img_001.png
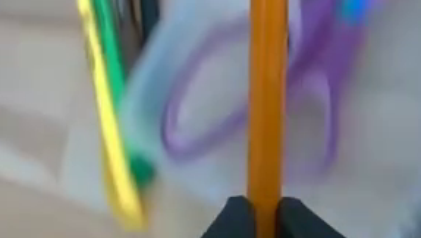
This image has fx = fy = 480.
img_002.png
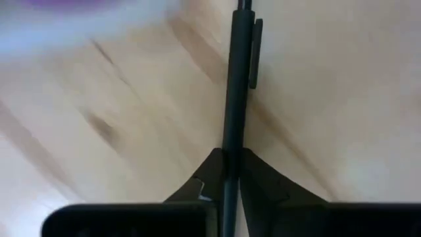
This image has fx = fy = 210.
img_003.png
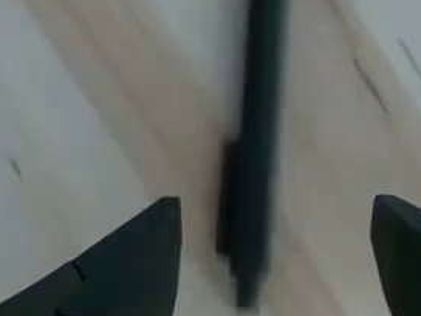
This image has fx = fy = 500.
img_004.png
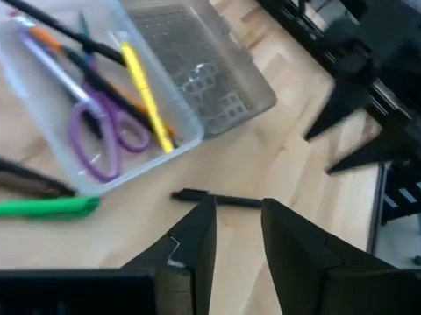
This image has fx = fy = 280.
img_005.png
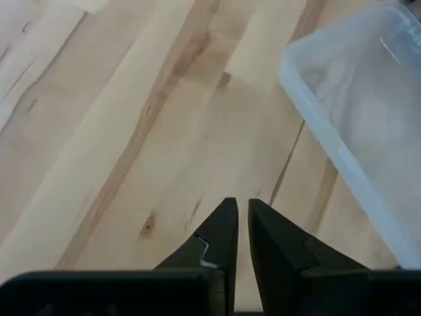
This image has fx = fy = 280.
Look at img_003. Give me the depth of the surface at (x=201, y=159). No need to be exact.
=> 0.13 m
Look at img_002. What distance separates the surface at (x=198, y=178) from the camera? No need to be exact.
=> 0.07 m
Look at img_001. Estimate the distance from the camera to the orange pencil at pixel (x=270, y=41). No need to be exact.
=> 0.09 m
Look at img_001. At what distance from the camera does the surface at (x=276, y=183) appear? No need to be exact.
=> 0.10 m
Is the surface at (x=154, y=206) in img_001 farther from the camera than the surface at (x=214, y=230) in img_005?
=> yep
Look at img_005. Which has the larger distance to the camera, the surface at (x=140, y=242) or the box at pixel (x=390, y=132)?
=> the box at pixel (x=390, y=132)
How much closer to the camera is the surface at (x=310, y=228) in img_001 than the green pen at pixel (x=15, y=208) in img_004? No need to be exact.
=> 0.13 m
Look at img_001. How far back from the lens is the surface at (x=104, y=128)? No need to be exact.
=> 0.25 m
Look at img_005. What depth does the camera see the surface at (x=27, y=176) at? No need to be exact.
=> 0.23 m
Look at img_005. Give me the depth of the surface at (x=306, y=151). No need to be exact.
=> 0.25 m
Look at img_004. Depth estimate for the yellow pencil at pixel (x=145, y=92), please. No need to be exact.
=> 0.29 m
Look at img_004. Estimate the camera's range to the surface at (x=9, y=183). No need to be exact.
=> 0.22 m
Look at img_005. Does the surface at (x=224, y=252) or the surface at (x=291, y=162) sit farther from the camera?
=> the surface at (x=291, y=162)
